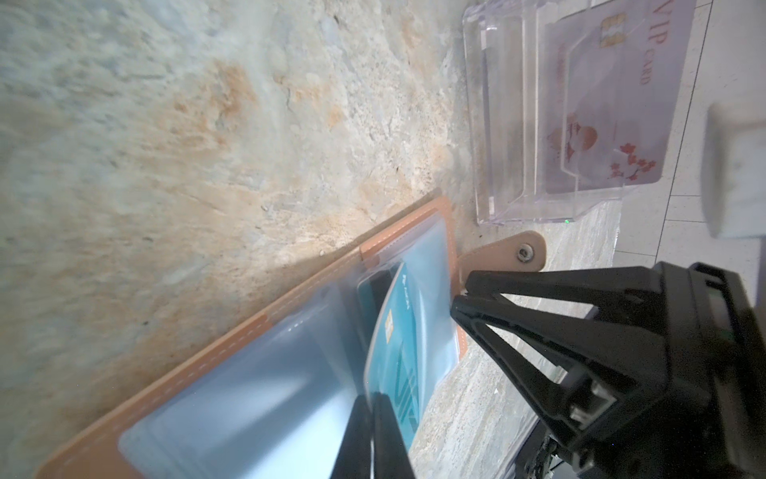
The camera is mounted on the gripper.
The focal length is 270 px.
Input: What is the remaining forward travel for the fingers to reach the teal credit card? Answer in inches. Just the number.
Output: 0.7
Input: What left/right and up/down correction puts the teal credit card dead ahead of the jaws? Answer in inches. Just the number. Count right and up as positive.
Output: (+0.3, +0.1)
